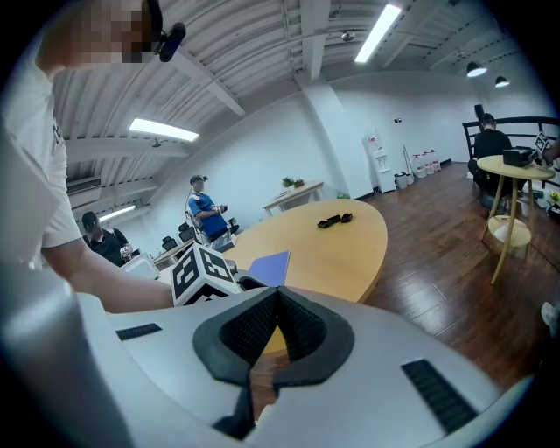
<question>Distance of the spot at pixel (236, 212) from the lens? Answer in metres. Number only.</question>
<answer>3.23</answer>
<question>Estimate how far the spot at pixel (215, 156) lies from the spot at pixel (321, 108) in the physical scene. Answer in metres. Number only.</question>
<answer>2.51</answer>
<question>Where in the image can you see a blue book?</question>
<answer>(269, 266)</answer>
